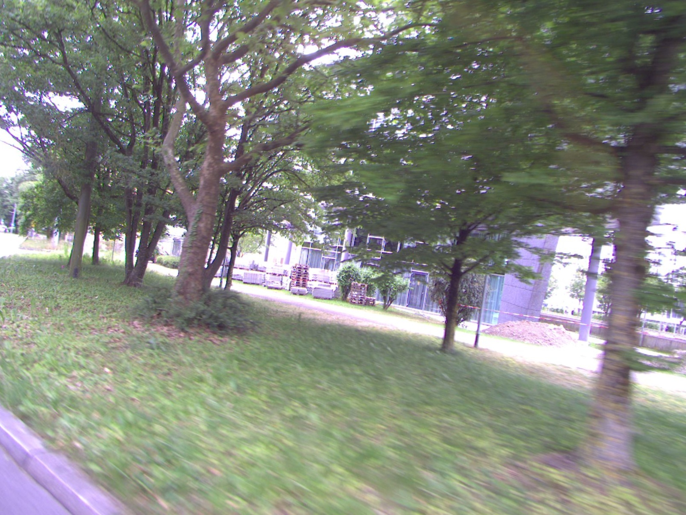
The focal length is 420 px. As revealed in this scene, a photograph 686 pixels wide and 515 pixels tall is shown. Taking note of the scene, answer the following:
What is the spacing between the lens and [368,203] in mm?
10946

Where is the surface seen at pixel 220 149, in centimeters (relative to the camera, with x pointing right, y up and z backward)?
(-237, 200, -823)

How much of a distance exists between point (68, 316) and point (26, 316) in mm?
663

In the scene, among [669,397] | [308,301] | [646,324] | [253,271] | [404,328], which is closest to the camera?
[646,324]

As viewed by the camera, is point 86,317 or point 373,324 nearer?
point 86,317

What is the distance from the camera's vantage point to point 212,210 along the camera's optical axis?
8.23m

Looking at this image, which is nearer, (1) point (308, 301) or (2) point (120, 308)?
(2) point (120, 308)

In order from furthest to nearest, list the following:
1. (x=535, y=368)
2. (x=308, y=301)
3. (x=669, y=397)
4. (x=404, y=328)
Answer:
1. (x=308, y=301)
2. (x=404, y=328)
3. (x=535, y=368)
4. (x=669, y=397)

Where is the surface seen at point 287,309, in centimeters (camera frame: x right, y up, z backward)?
(-214, -193, -1641)

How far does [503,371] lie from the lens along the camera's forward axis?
8303 millimetres

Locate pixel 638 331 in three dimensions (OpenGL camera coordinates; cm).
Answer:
(242, -59, -346)

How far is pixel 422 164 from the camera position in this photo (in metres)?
3.77

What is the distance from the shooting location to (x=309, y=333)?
952 centimetres

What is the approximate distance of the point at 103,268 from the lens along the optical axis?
70.4 feet

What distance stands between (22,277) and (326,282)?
16285 millimetres

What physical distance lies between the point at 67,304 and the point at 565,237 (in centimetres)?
1021

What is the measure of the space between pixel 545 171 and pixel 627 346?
1.58 meters

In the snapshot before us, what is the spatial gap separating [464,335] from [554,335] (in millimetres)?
3699

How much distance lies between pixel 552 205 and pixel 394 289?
55.6 feet

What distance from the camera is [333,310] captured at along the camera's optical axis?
1822 centimetres

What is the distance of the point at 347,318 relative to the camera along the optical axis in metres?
15.8

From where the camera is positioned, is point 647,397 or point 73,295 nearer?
point 647,397

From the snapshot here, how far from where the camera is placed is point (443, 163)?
12.3 feet
